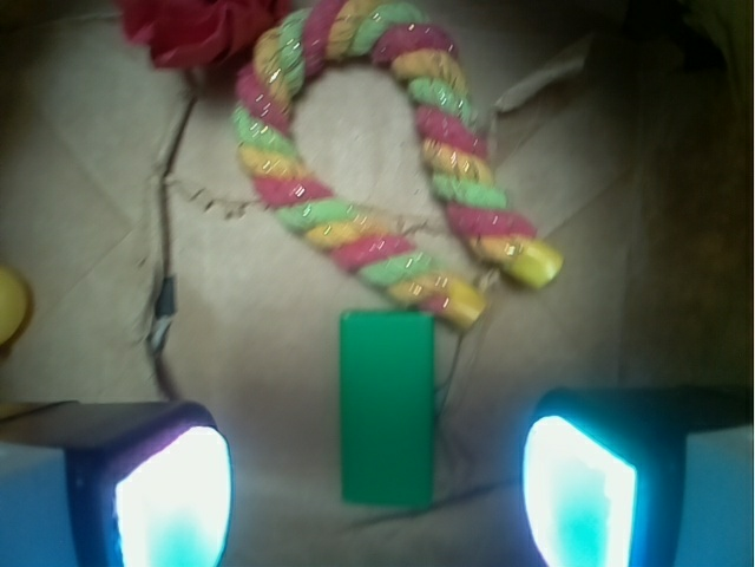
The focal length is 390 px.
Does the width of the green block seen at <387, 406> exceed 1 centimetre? Yes
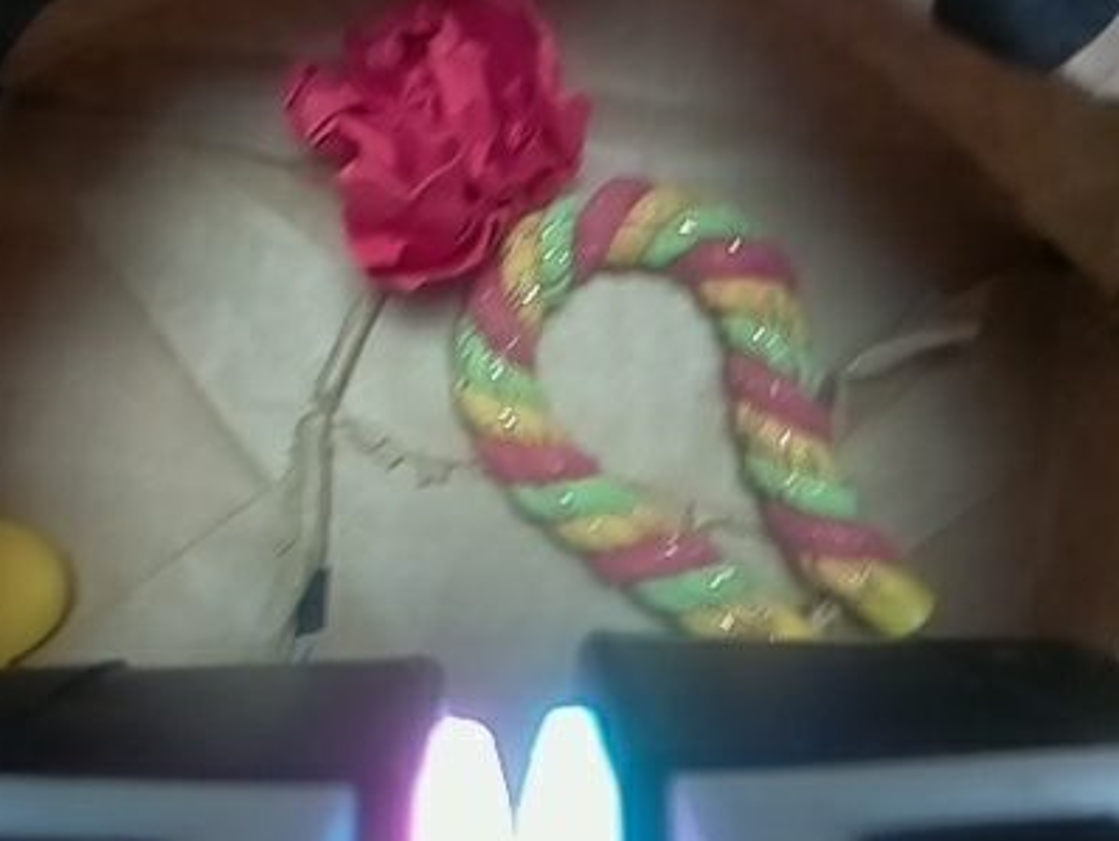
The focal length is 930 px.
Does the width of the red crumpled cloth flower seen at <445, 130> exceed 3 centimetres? Yes
